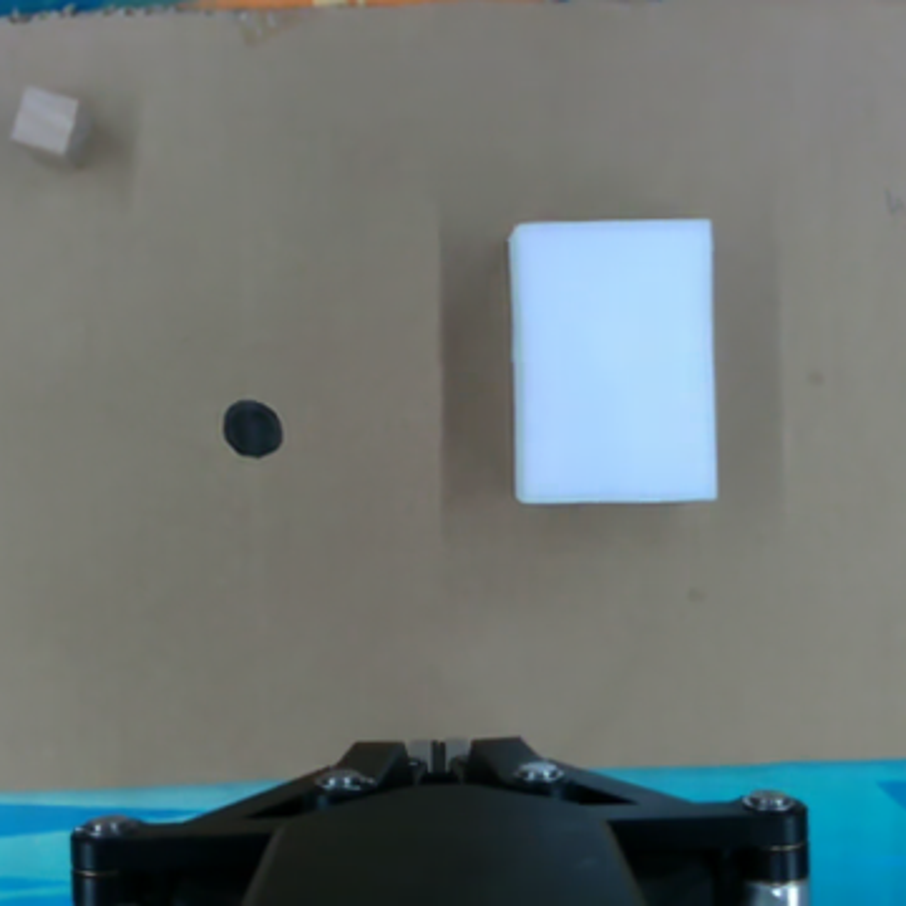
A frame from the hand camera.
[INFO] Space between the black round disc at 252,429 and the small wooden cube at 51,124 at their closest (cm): 10.3
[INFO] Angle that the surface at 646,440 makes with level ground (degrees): 1
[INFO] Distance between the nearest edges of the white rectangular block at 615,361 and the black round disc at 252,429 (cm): 9.0
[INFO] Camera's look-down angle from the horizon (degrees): 88
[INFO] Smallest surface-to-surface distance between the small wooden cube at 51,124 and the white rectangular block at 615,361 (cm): 16.0
